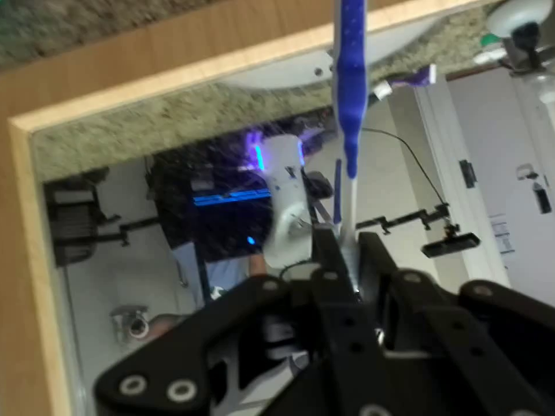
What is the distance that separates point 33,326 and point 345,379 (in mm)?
434

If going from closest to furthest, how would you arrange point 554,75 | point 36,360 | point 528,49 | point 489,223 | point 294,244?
point 36,360
point 528,49
point 554,75
point 294,244
point 489,223

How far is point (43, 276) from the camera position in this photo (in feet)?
1.414

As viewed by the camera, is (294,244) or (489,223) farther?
(489,223)

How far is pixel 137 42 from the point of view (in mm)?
440

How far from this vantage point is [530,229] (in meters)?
1.837

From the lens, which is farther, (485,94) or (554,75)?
(485,94)

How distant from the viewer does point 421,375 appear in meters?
0.090

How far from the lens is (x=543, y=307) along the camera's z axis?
0.373 feet

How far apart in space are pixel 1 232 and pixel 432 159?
1.768 meters

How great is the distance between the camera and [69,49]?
0.447 metres

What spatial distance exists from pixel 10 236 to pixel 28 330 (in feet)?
0.314

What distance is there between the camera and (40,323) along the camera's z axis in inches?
16.63

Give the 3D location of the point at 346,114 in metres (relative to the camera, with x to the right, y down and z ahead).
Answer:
(0.025, -0.034, 0.156)

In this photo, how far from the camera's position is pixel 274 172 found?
1.338m

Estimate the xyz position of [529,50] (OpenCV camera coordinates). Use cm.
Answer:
(30.5, -19.1, 51.8)

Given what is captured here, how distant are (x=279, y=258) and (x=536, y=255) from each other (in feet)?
3.975

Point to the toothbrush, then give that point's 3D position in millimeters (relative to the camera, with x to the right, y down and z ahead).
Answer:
(351, 86), at (27, -44, 155)
